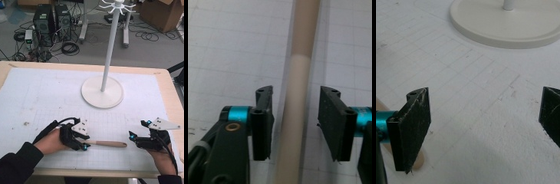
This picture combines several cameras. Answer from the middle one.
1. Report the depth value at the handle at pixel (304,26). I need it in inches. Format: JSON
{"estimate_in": 4.9}
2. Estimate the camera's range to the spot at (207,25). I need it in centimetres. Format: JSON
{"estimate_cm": 14.4}
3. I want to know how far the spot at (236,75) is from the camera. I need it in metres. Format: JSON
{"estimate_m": 0.127}
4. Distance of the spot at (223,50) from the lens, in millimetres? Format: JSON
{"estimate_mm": 135}
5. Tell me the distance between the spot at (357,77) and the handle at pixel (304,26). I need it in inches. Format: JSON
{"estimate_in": 2.2}
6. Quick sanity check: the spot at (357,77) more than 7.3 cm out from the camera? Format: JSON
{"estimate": true}
